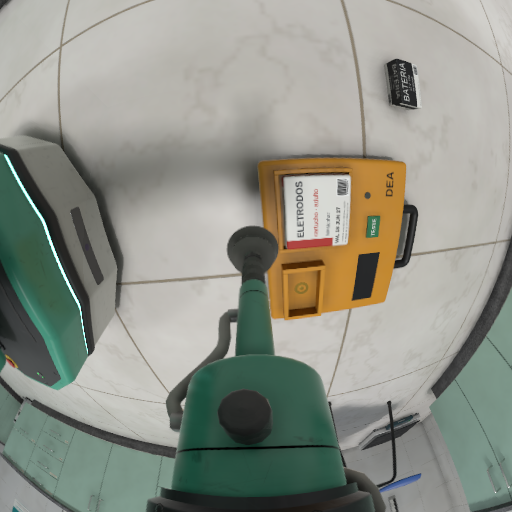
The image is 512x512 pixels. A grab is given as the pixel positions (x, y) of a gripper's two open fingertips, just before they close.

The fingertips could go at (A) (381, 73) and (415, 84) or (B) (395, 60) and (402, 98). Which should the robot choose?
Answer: A

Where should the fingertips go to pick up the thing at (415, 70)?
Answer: [[384, 98], [417, 111]]

